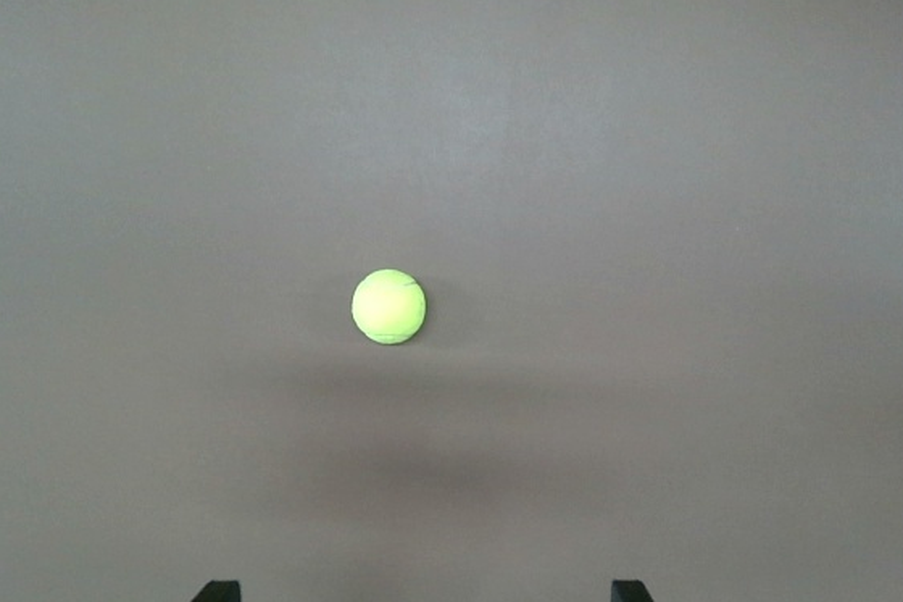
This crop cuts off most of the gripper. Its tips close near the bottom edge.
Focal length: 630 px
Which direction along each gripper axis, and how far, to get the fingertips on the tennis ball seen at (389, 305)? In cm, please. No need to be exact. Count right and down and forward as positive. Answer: [-6, -7, 39]
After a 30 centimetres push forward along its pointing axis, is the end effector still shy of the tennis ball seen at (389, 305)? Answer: Yes.
